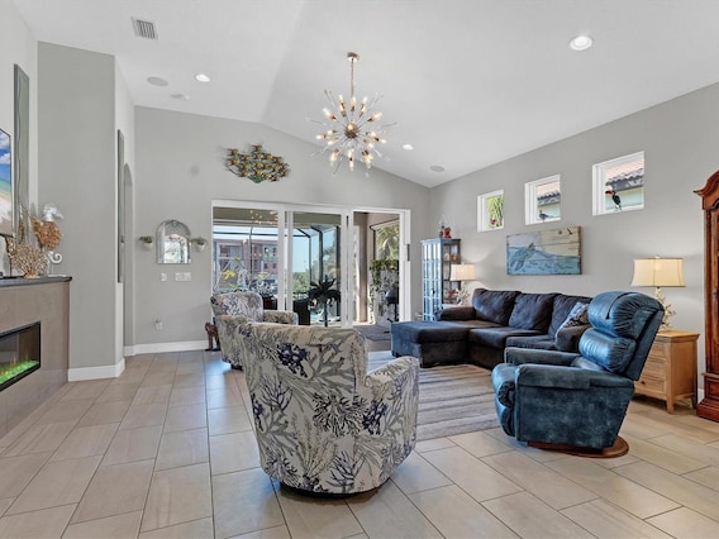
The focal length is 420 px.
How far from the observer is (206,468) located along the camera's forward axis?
257cm

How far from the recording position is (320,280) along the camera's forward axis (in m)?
7.60

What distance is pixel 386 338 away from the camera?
749 cm

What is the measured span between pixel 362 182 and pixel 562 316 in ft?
13.9

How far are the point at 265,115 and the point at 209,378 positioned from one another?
4140 mm

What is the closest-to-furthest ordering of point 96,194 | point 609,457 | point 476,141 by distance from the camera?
point 609,457 < point 96,194 < point 476,141

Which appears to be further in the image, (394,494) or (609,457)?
(609,457)

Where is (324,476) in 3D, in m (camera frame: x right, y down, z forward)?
(-0.18, 1.04, 2.13)

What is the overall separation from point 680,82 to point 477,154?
275cm

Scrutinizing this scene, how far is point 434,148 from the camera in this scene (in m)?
6.42

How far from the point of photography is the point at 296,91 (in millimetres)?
5645

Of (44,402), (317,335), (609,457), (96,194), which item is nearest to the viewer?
(317,335)

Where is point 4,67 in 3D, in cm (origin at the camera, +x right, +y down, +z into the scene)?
(-317, -180, 379)

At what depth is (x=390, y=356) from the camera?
592cm

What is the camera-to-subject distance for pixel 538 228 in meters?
5.70

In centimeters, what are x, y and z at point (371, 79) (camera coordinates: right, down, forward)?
(14, -221, 489)

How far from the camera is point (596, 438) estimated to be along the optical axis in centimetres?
269

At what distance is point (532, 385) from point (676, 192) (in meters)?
2.74

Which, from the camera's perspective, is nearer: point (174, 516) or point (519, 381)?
point (174, 516)

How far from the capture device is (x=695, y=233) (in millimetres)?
3841

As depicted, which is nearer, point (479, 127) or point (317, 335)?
point (317, 335)

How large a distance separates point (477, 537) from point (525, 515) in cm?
33

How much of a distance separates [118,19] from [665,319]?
238 inches
